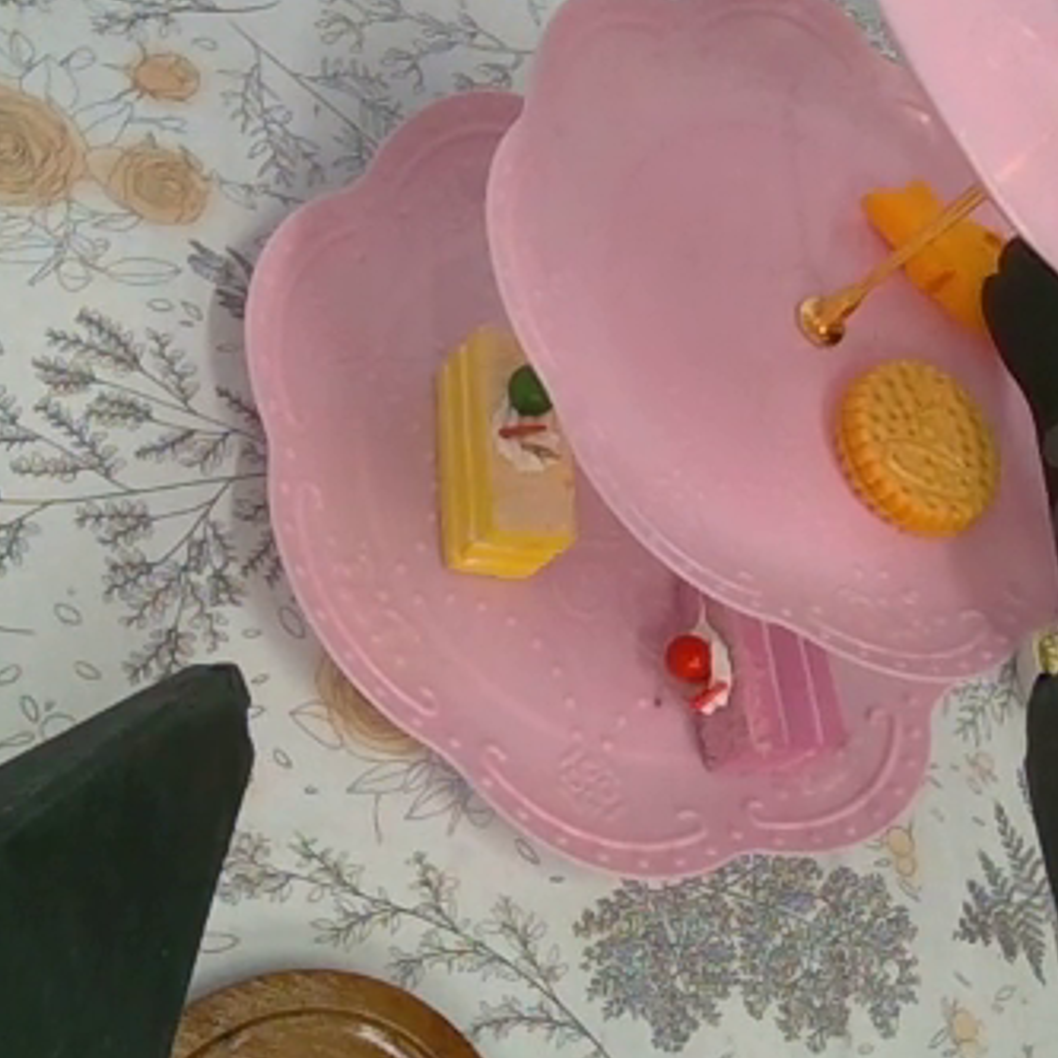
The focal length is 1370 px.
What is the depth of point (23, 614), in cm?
33.1
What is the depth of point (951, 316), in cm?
38.6
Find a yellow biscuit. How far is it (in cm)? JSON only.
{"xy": [916, 443], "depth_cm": 34.7}
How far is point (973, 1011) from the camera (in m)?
0.43
